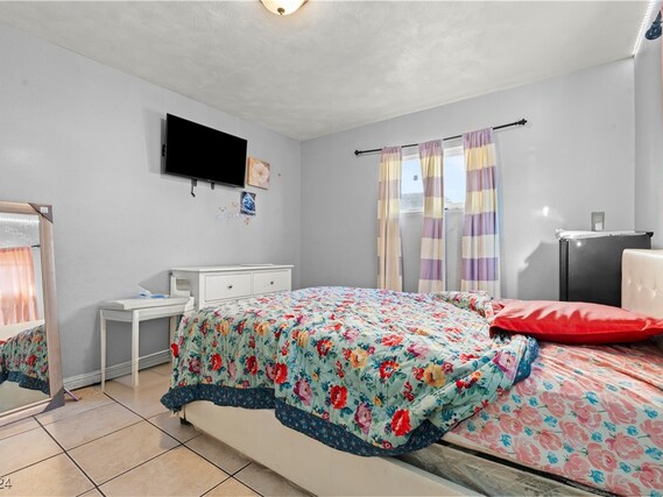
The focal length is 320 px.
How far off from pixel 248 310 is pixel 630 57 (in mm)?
3481

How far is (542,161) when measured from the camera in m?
2.97

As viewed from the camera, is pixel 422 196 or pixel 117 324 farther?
pixel 422 196

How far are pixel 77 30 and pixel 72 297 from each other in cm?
192

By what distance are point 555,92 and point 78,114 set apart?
13.0 ft

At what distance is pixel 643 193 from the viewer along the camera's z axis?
8.08 ft

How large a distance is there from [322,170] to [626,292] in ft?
10.8

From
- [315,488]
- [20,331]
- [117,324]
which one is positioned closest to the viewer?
[315,488]

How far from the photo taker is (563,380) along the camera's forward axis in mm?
968

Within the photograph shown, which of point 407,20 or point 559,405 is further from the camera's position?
point 407,20

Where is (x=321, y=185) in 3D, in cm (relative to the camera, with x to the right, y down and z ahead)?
(-15, -84, 431)

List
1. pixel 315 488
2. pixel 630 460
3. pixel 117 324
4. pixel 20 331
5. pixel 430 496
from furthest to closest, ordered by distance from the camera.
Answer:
pixel 117 324 > pixel 20 331 > pixel 315 488 > pixel 430 496 > pixel 630 460

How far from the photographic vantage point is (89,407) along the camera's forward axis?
2132mm

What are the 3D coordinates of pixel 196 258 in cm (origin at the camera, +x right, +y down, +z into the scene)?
(-139, 11, 327)

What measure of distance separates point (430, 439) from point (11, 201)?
287 cm

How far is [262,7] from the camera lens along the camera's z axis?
6.61ft

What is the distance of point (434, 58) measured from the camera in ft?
8.49

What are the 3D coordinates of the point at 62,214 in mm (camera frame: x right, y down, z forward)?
(-2033, -255, 2358)

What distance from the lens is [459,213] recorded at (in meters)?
3.36

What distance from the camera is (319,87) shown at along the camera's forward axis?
3.02 metres

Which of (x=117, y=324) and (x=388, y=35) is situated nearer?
(x=388, y=35)

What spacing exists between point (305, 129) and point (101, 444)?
142 inches

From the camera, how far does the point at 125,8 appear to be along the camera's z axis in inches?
78.4
